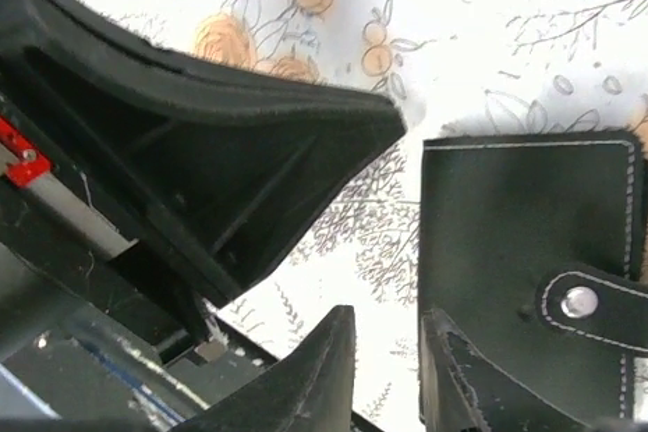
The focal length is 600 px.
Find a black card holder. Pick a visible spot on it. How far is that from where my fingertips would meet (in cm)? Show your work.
Where the fingertips would meet: at (387, 322), depth: about 14.9 cm
Black card holder: at (534, 199), depth: about 19.1 cm
Forward = object depth - fingertip depth = 19.1 - 14.9 = 4.2 cm
Right of the fingertips: about 4.6 cm
Down from the fingertips: about -3.3 cm
Straight-line distance = sqrt(forward^2 + right^2 + down^2) = sqrt(4.2^2 + 4.6^2 + (-3.3)^2) = 7.0 cm
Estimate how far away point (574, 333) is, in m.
0.190
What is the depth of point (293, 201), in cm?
19.4
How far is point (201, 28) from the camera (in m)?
0.267
